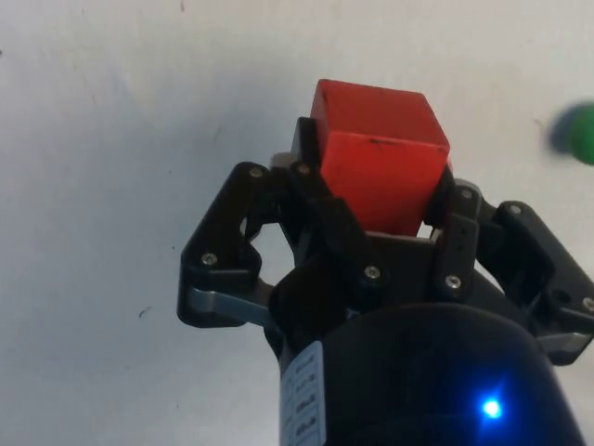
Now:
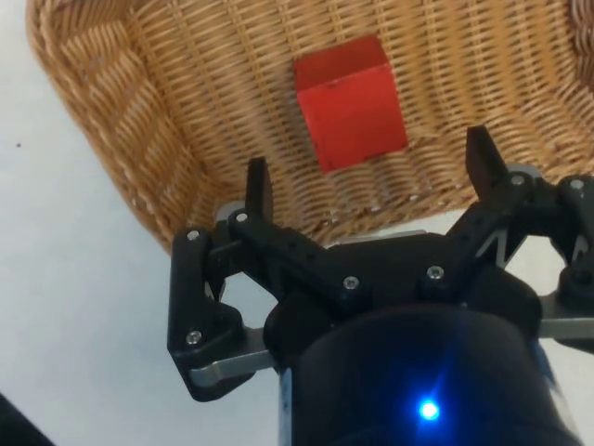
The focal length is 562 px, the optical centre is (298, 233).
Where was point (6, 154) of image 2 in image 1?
out of view
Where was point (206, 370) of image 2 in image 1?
moved
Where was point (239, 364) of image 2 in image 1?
moved
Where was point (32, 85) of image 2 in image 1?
out of view
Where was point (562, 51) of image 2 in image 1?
out of view
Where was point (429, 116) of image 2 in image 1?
out of view
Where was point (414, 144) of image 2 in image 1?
out of view
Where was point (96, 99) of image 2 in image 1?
out of view
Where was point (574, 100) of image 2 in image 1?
out of view
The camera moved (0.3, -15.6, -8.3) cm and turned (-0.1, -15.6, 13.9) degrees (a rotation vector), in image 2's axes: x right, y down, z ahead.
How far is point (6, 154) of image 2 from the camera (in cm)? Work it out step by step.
Match in image 1: out of view, so can't triangulate
Depth ≈ 37.8 cm
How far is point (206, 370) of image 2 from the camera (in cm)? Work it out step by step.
Match in image 1: it moved, so can't triangulate
Depth ≈ 14.7 cm
